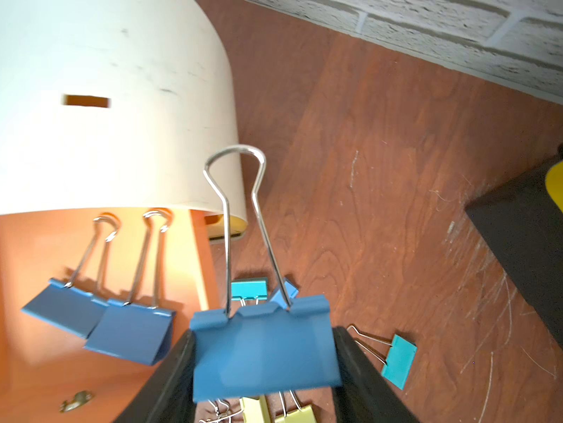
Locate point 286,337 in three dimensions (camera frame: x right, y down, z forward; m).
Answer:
(0.001, 0.040, 0.082)

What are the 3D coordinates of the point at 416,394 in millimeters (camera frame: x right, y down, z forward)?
(168, 213, 310)

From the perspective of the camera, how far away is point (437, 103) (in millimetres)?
348

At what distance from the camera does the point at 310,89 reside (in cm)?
36.4

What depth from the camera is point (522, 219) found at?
23.6 cm

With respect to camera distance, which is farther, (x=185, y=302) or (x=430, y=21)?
(x=430, y=21)

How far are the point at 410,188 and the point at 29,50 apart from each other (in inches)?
15.21

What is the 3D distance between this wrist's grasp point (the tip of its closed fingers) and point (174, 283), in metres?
0.105

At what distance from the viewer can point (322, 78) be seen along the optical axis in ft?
1.198

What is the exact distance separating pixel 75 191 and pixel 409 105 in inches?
15.56

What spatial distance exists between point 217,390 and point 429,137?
38.1cm

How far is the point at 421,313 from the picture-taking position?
1.050 ft

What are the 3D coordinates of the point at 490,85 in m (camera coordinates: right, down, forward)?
(0.290, -0.164, 0.345)

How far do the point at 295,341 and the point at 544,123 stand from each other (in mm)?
452

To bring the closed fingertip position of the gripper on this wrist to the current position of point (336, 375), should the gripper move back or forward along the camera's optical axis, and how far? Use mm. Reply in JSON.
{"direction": "back", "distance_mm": 17}

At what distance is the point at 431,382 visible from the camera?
311mm

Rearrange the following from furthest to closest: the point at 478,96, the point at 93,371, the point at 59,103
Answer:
the point at 478,96, the point at 93,371, the point at 59,103

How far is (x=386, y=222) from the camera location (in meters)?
0.335

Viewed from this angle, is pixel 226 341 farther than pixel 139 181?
No

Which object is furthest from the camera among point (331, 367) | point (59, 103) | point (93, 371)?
point (93, 371)

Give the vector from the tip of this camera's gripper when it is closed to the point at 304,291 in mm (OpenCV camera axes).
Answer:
(36, 54, 237)

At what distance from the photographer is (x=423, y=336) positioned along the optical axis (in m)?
0.317

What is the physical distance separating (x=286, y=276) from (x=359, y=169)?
17.6cm

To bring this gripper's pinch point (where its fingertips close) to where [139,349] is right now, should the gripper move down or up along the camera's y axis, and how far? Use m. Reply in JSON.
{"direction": "down", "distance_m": 0.035}

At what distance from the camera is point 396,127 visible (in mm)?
348

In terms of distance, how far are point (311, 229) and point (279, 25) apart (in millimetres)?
311
